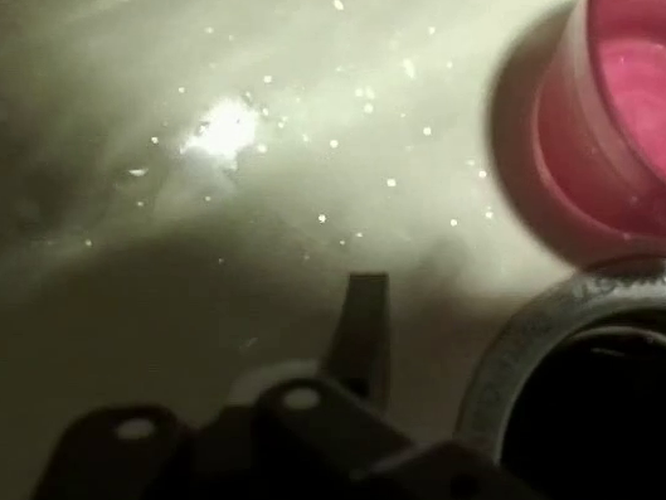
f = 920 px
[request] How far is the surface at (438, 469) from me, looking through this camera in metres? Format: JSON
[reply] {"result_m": 0.095}
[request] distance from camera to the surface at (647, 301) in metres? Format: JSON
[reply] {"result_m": 0.233}
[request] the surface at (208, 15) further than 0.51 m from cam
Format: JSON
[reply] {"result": false}
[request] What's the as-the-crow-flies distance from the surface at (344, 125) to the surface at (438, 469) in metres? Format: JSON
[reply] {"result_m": 0.152}
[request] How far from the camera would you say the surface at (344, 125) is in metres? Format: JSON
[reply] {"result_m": 0.237}
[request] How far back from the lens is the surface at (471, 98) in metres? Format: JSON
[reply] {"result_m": 0.238}
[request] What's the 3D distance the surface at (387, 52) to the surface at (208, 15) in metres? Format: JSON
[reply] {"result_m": 0.046}
